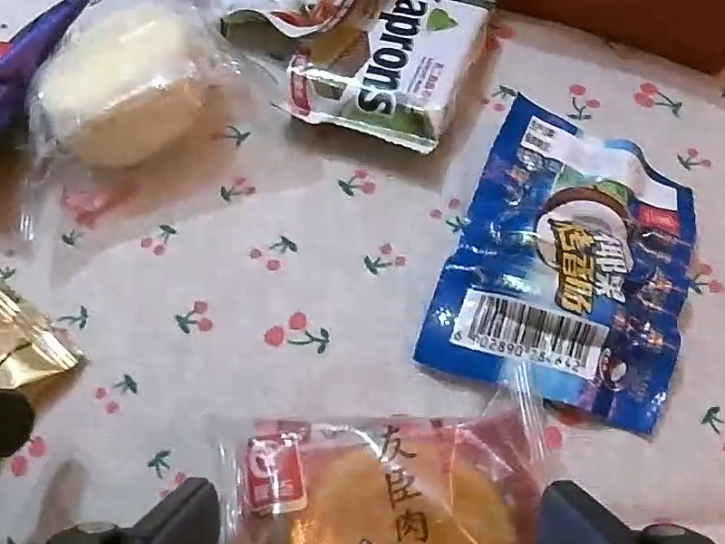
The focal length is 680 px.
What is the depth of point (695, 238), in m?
0.19
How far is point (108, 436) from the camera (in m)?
0.19
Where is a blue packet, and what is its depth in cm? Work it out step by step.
Pixel: (570, 269)
Edges: (465, 227), (682, 305)
Span in the image = sqrt((682 - 465)^2 + (305 - 227)^2) = 231 px
Physical span ≈ 6.6 cm
Depth = focal length * physical span / span in the image = 680 * 6.6 / 231 = 19.4 cm
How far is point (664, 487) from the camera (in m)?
0.17
